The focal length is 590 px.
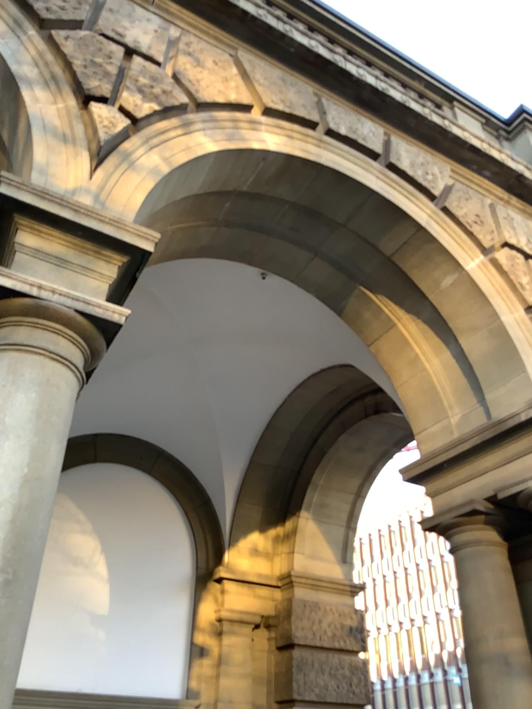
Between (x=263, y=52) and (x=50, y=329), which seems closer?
(x=50, y=329)

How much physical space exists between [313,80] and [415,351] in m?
2.03

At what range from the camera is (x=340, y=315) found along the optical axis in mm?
4668

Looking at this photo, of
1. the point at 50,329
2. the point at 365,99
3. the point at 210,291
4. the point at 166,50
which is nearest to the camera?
the point at 50,329

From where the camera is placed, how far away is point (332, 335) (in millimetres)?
4891

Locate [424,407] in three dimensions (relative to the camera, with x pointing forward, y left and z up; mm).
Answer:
(4293, -1163, -438)

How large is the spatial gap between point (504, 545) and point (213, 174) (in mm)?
2803

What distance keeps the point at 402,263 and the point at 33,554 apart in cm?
314

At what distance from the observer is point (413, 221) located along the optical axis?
154 inches

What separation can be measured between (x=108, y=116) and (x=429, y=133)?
2.55 meters

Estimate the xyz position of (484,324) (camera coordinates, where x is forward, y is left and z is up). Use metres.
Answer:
(3.83, -1.44, 0.15)

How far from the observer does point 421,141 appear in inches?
169

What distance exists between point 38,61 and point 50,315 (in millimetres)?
1465

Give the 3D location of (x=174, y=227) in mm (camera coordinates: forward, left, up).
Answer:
(3588, 552, 735)

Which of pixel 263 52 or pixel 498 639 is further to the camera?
pixel 263 52

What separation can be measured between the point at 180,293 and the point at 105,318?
272cm

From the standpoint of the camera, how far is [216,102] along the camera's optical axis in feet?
10.9

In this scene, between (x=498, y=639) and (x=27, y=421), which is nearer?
(x=27, y=421)

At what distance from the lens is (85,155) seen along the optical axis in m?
2.57

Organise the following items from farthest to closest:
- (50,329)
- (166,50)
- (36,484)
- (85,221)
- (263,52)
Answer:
(263,52) → (166,50) → (85,221) → (50,329) → (36,484)

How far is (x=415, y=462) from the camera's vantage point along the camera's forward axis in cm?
420

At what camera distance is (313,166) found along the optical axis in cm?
367

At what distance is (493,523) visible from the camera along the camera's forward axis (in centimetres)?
364
